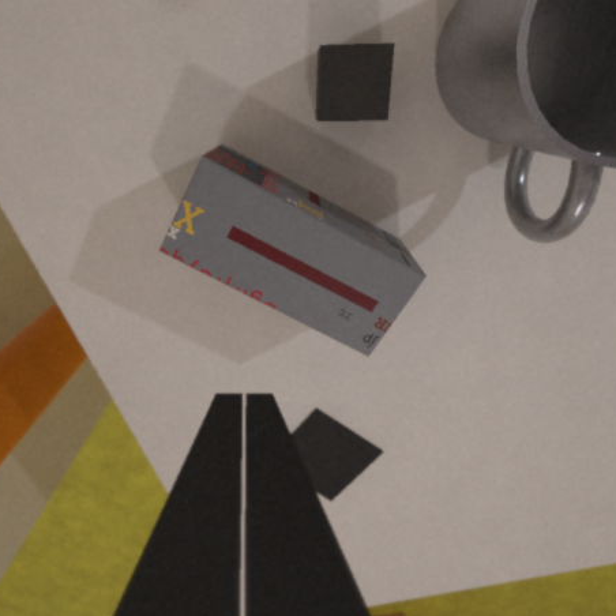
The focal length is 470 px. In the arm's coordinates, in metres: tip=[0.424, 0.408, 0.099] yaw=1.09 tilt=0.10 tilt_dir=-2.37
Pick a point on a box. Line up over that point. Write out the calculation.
Box: pixel (292, 250)
Going straight down, the gripper lands at: (268, 268)
Offset right in the picture ≈ 0.011 m
Offset up in the picture ≈ 0.010 m
Picture right, in the arm's axes = (cos(yaw), sin(yaw)) = (cos(1.09), sin(1.09)) = (0.462, 0.887)
Picture up, in the arm's axes = (-sin(yaw), cos(yaw)) = (-0.887, 0.462)
Move = offset right × picture right + offset up × picture up = 0.011 × (0.462, 0.887) + 0.010 × (-0.887, 0.462) = (-0.004, 0.014) m
New position = tip + move = (0.424, 0.408) + (-0.004, 0.014) = (0.420, 0.422) m
Length of the move = √((-0.004)² + 0.014²) = 0.015 m
Lined up before moving (within 0.02 m)? 0.015 < 0.02, so yes
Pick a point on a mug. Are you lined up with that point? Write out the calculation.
Mug: pixel (560, 59)
Going straight down, the gripper lands at: (268, 268)
Offset right in the picture ≈ 0.133 m
Offset up in the picture ≈ 0.092 m
Picture right, in the arm's axes = (cos(yaw), sin(yaw)) = (cos(1.09), sin(1.09)) = (0.462, 0.887)
Picture up, in the arm's axes = (-sin(yaw), cos(yaw)) = (-0.887, 0.462)
Move = offset right × picture right + offset up × picture up = 0.133 × (0.462, 0.887) + 0.092 × (-0.887, 0.462) = (-0.020, 0.160) m
New position = tip + move = (0.424, 0.408) + (-0.020, 0.160) = (0.404, 0.568) m
Length of the move = √((-0.020)² + 0.160²) = 0.161 m
Lined up (within 0.02 m)? 0.161 ≥ 0.02, so no
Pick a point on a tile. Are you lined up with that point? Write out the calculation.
Tile: pixel (333, 453)
Going straight down, the gripper lands at: (268, 268)
Offset right in the picture ≈ 0.045 m
Offset up in the picture ≈ -0.153 m
Picture right, in the arm's axes = (cos(yaw), sin(yaw)) = (cos(1.09), sin(1.09)) = (0.462, 0.887)
Picture up, in the arm's axes = (-sin(yaw), cos(yaw)) = (-0.887, 0.462)
Move = offset right × picture right + offset up × picture up = 0.045 × (0.462, 0.887) + (-0.153) × (-0.887, 0.462) = (0.157, -0.031) m
New position = tip + move = (0.424, 0.408) + (0.157, -0.031) = (0.581, 0.377) m
Length of the move = √(0.157² + (-0.031)²) = 0.160 m
Lined up (within 0.02 m)? 0.160 ≥ 0.02, so no
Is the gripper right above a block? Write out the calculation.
Block: pixel (353, 82)
Going straight down, the gripper lands at: (268, 268)
Offset right in the picture ≈ 0.034 m
Offset up in the picture ≈ 0.080 m
Picture right, in the arm's axes = (cos(yaw), sin(yaw)) = (cos(1.09), sin(1.09)) = (0.462, 0.887)
Picture up, in the arm's axes = (-sin(yaw), cos(yaw)) = (-0.887, 0.462)
Move = offset right × picture right + offset up × picture up = 0.034 × (0.462, 0.887) + 0.080 × (-0.887, 0.462) = (-0.055, 0.067) m
New position = tip + move = (0.424, 0.408) + (-0.055, 0.067) = (0.369, 0.475) m
Length of the move = √((-0.055)² + 0.067²) = 0.087 m
Lined up (within 0.02 m)? 0.087 ≥ 0.02, so no
